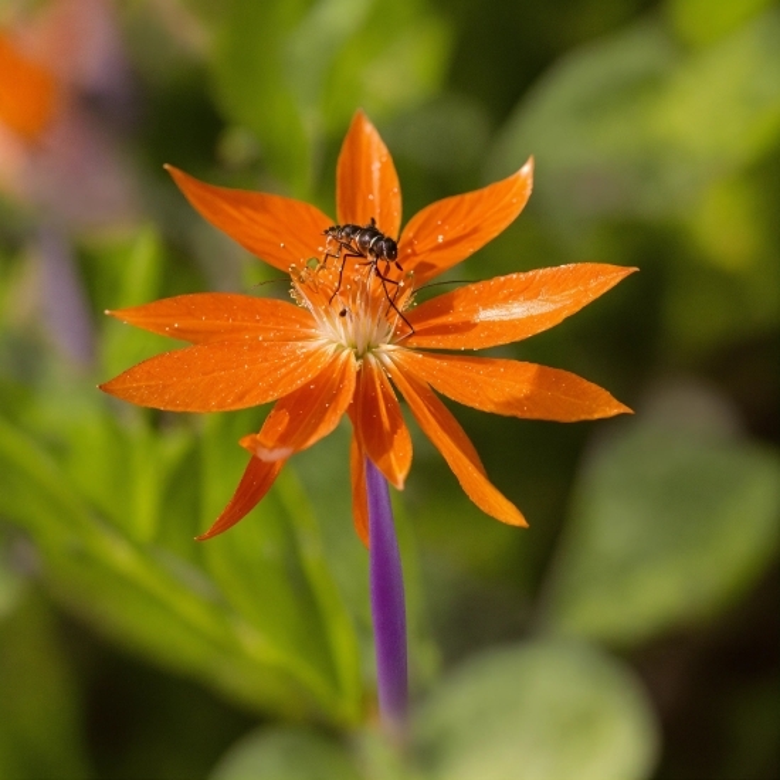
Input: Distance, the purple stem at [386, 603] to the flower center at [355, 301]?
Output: The real-world distance between the purple stem at [386, 603] and the flower center at [355, 301] is approximately 3.1 centimeters.
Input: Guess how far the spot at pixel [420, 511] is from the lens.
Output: The camera depth at the spot at pixel [420, 511] is 23.1 centimeters.
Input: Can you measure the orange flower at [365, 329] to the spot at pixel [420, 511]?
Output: The orange flower at [365, 329] and the spot at pixel [420, 511] are 7.7 centimeters apart.
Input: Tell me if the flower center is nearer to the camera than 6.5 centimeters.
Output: Nope
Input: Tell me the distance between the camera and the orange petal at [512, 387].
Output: The depth of the orange petal at [512, 387] is 14.6 centimeters.
